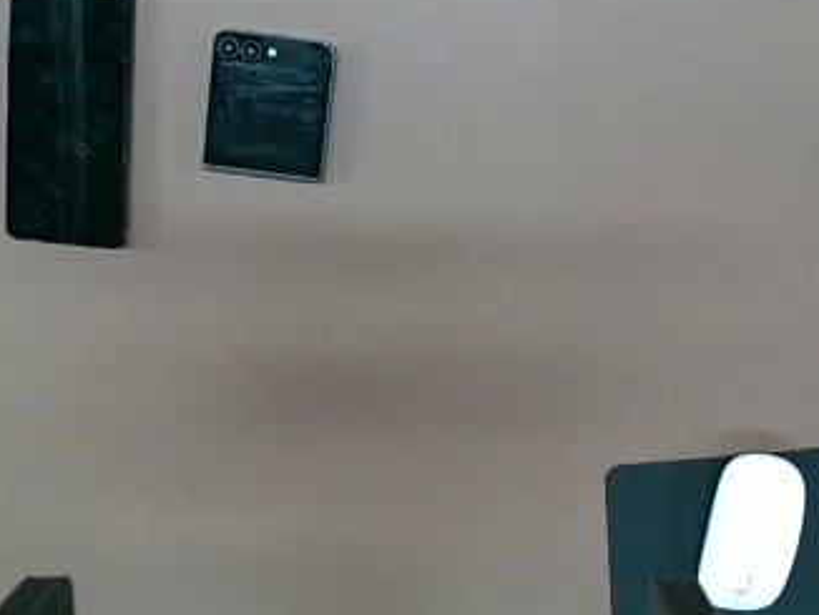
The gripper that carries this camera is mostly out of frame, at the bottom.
**Question:** How far in front of the end effector tip, along its axis, is the small squarish black phone near <270, 109>? Use centimetres. Number only.
**Answer:** 42.6

**Question:** What's the tool-frame vertical offset between the gripper's line and the small squarish black phone near <270, 109>? Use centimetres.
**Answer:** up 10.0

**Question:** Where does the small squarish black phone near <270, 109> sit, left or right, with respect to the gripper?
**Answer:** left

